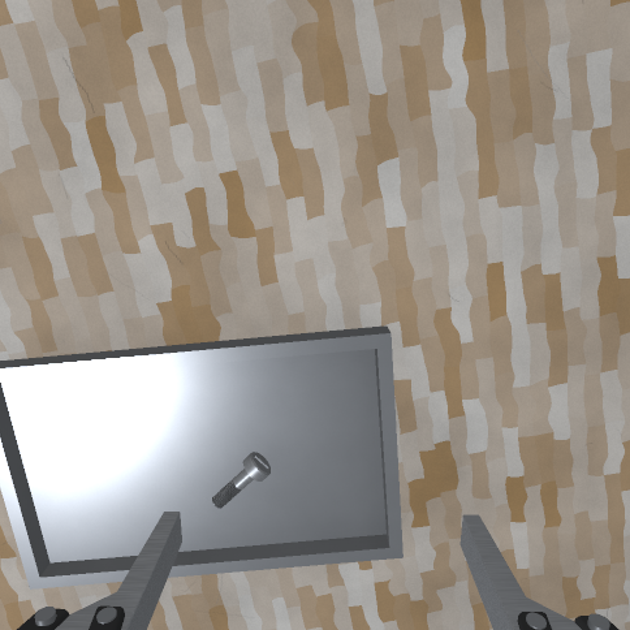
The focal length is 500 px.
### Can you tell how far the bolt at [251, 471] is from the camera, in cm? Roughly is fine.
Approximately 26 cm.

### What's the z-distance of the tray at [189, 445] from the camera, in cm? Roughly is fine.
27 cm, roughly.

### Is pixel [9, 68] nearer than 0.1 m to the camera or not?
No

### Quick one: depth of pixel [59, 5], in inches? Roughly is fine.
The camera is 9 in from pixel [59, 5].

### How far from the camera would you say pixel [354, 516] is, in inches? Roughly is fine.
Pixel [354, 516] sits about 11 in away.

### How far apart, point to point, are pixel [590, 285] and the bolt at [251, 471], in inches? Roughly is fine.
My estimate is 8 in.

